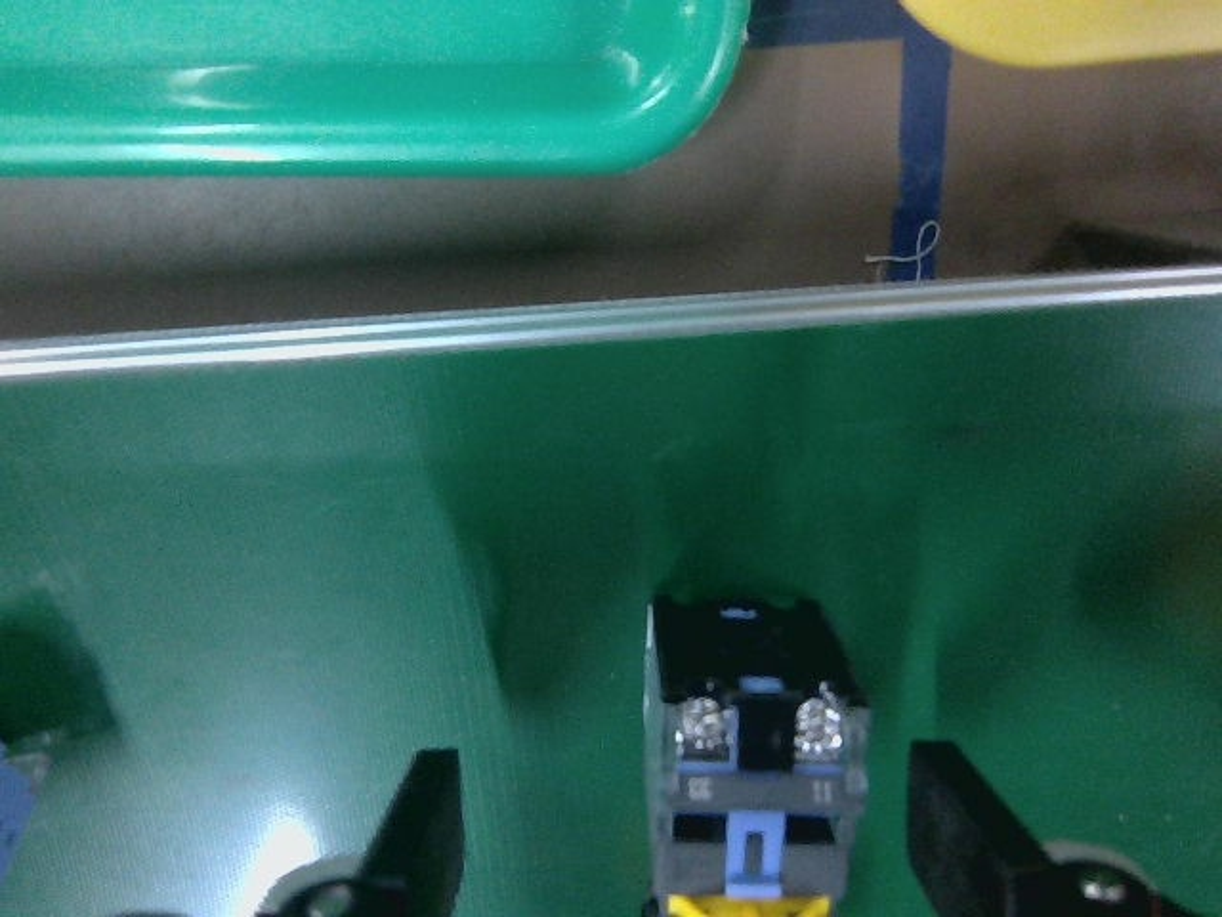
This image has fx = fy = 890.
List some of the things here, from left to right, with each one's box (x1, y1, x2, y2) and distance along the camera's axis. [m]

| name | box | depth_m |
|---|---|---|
| green plastic tray | [0, 0, 750, 174] | 0.177 |
| green plastic tray | [0, 271, 1222, 917] | 0.148 |
| blue plastic part | [0, 745, 34, 883] | 0.162 |
| gray terminal block | [645, 598, 871, 902] | 0.129 |
| blue plastic part | [726, 810, 787, 900] | 0.134 |
| blue plastic part | [739, 676, 785, 695] | 0.131 |

